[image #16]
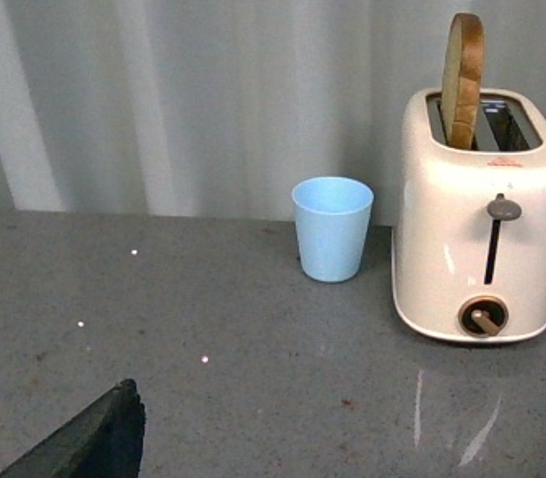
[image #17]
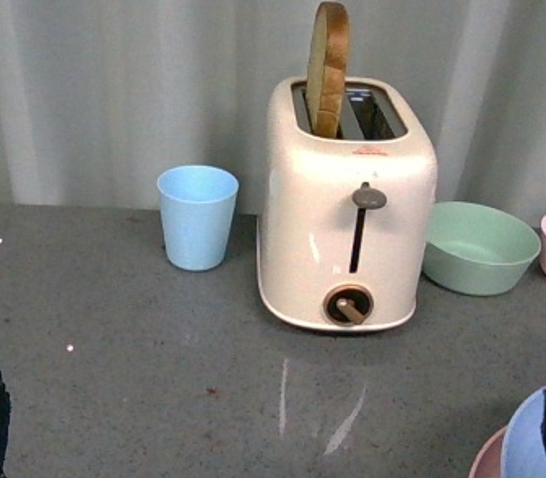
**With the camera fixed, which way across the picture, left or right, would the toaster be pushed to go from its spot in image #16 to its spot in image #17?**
Left

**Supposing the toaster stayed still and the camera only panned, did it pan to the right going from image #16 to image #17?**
Yes

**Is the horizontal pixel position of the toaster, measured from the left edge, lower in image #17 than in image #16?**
Yes

